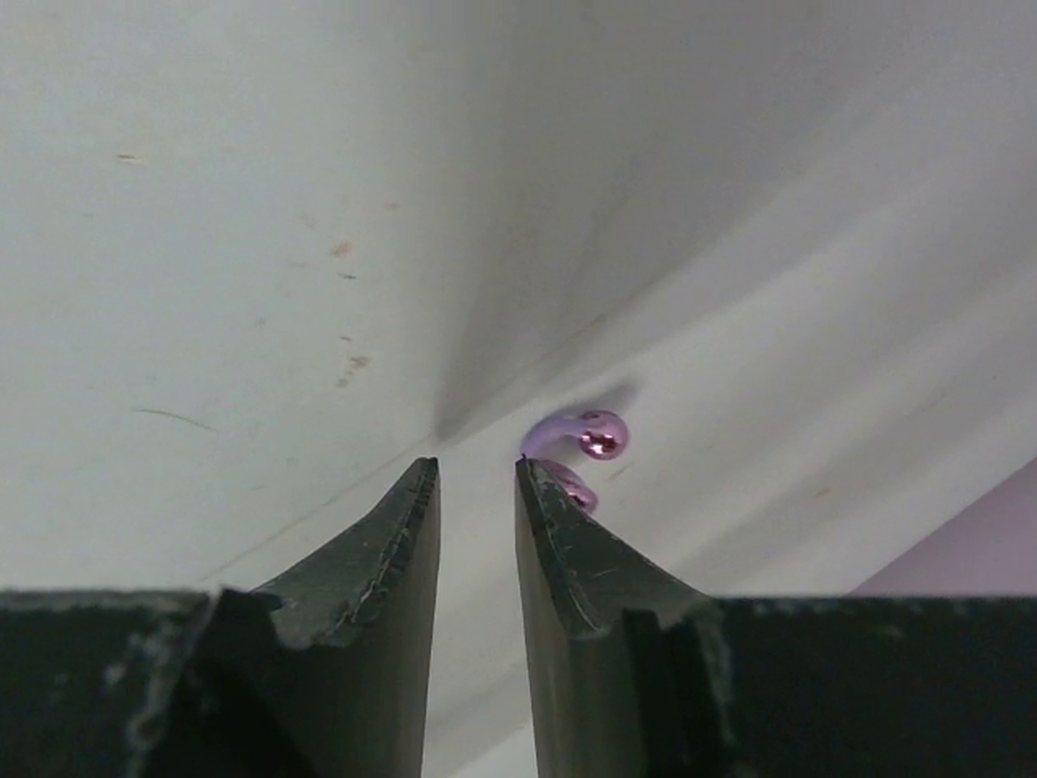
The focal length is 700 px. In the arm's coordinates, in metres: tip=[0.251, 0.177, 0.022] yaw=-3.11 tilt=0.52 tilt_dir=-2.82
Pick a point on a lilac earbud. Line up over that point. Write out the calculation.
Lilac earbud: at (600, 430)
Where the gripper would land: (449, 434)
Gap right in the image: about 0.040 m
Gap up in the image: about -0.014 m
Image right, in the arm's axes = (cos(yaw), sin(yaw)) = (cos(-3.11), sin(-3.11)) = (-1.000, -0.032)
Image up, in the arm's axes = (-sin(yaw), cos(yaw)) = (0.032, -1.000)
Move = gap right * image right + gap up * image up = 0.040 * (-1.000, -0.032) + (-0.014) * (0.032, -1.000) = (-0.040, 0.013) m
Target = tip + move = (0.251, 0.177) + (-0.040, 0.013) = (0.211, 0.190) m
Length of the move = sqrt((-0.040)^2 + 0.013^2) = 0.042 m
Lined up already (within 0.02 m)? 0.042 >= 0.02, so no
